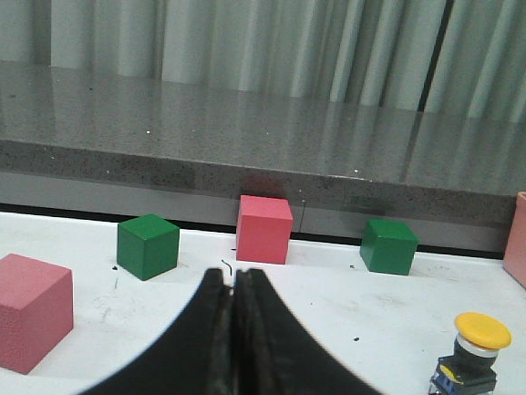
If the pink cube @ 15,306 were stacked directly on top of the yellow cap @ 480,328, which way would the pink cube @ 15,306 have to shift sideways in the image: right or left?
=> Right
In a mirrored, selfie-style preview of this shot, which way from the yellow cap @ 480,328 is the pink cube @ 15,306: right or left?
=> Right
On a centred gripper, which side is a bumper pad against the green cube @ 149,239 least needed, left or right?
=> Right
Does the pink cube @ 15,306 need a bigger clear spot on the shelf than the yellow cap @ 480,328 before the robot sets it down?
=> Yes
